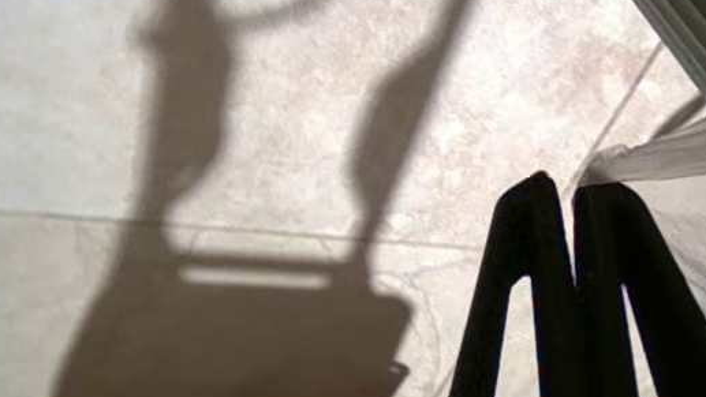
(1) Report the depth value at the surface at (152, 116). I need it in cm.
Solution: around 38.0 centimetres
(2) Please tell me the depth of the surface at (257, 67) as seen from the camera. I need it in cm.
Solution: around 37.7 centimetres
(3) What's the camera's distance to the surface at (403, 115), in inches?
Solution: around 16.3 inches
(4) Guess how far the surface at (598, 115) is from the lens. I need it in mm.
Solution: around 447 millimetres
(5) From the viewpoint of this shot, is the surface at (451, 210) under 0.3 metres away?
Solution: no
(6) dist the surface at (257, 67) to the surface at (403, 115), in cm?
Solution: around 7.3 centimetres
